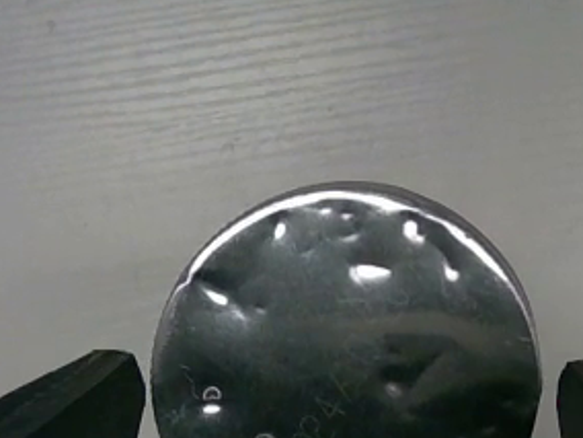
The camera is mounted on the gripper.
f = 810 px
Find the distance between point (366, 406) and the camera. I need it in m. Roughly is fine.
Answer: 0.11
camera to point (308, 235) distance pls
I need it in m. Roughly is fine.
Answer: 0.11
what depth is point (245, 362) at
I need it in m. Roughly is fine.
Answer: 0.11
Is the separation between point (300, 126) and the camera under 0.1 m? (yes/no)
Answer: No.
Depth estimate for point (95, 13), please. I need it in m. Roughly is fine.
Answer: 0.28
Does the gap between the lens and point (397, 233) exceed 0.2 m? (yes/no)
Answer: No.
distance from camera to point (401, 410)? I need it in m. Roughly is fine.
Answer: 0.11
